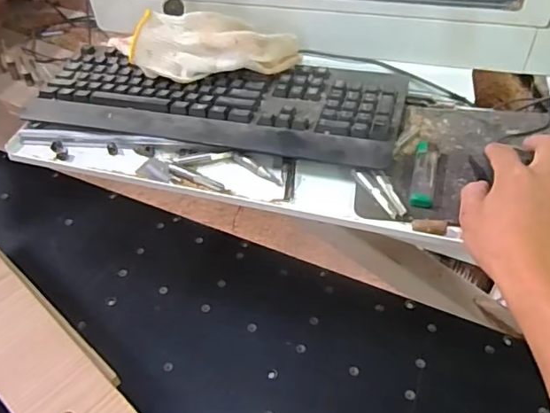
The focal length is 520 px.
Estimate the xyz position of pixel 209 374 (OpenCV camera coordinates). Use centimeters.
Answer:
(-8.5, 21.4, 64.3)

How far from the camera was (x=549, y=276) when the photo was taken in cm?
40.3

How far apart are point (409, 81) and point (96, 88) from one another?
383 millimetres

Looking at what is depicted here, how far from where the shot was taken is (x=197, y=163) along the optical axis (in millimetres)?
580

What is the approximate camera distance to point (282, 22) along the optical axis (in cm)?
65.8

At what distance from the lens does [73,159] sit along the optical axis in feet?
1.994

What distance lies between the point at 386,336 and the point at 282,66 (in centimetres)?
36.6

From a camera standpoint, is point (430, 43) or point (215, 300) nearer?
point (430, 43)

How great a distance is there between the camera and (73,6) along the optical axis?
1.007 m

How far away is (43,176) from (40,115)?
0.961 ft

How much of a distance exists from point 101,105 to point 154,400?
365 mm

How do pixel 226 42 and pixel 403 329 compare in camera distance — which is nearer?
pixel 226 42

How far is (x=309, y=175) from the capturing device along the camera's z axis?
57.1 centimetres

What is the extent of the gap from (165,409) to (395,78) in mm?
482

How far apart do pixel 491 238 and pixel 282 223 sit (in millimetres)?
1706

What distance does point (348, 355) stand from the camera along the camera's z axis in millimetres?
658

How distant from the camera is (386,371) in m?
0.643

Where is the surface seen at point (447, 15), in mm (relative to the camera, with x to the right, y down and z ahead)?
(189, -210, 606)

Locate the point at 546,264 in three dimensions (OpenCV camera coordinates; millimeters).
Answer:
(205, 46, 409)

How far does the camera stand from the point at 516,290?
40.9 cm
